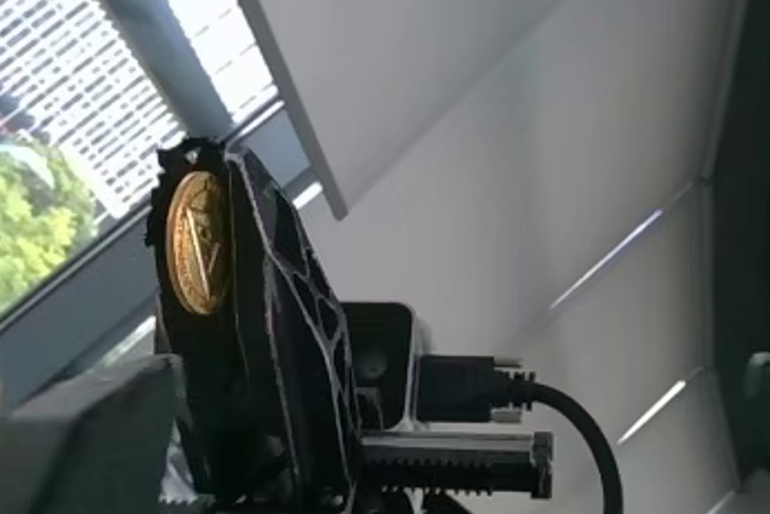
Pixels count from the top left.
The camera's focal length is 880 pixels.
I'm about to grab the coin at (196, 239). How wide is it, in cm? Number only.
1.1
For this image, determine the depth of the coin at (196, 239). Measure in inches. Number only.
6.1
